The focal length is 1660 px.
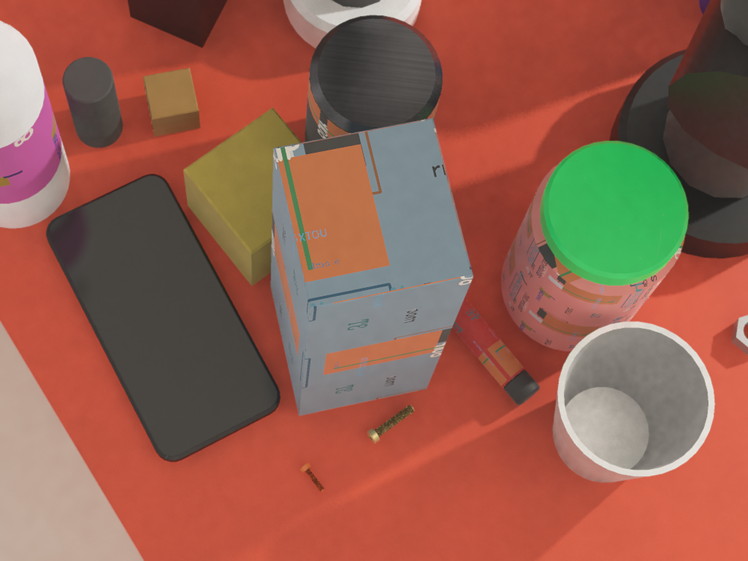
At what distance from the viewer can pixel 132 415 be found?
0.883 metres

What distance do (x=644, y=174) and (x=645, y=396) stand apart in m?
0.144

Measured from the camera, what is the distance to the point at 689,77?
0.769 meters

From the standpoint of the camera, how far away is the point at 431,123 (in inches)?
28.20

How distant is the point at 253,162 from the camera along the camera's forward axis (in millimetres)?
866

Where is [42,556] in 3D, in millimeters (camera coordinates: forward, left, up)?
(1712, 342, -284)

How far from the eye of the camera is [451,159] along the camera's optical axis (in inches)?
36.88

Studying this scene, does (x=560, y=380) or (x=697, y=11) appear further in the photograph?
(x=697, y=11)

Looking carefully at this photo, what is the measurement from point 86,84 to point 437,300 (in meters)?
0.253

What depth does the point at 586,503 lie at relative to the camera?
885 mm

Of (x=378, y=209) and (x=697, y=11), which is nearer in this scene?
(x=378, y=209)

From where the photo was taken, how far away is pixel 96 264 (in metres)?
0.897

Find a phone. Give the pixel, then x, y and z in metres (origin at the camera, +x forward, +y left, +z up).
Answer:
(163, 317), at (0.891, 0.113, -0.020)

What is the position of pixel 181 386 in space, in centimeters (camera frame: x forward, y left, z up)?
(88.0, 10.2, -5.6)

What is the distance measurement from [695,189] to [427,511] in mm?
227

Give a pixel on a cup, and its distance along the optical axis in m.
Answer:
[631, 403], 0.898 m

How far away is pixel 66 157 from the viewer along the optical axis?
922 mm

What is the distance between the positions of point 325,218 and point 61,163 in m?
0.237
